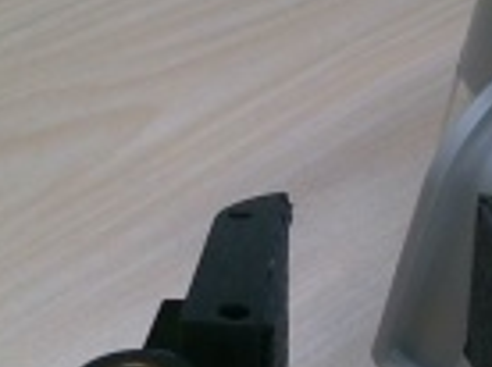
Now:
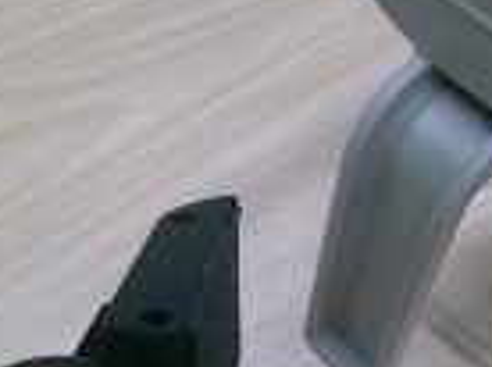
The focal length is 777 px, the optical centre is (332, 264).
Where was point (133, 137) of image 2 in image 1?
[169, 135]
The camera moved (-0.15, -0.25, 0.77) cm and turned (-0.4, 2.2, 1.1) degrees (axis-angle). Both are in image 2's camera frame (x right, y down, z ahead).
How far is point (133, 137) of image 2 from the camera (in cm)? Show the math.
Same point in image 1: (169, 135)
Lens distortion: small
Corrected for the turn = (169, 135) rotated by (0.4, -2.2, -1.1) degrees = (135, 132)
Disparity in y = 132 - 137 = -5 px, too small to triangulate
Estimated depth ≈ 23.3 cm
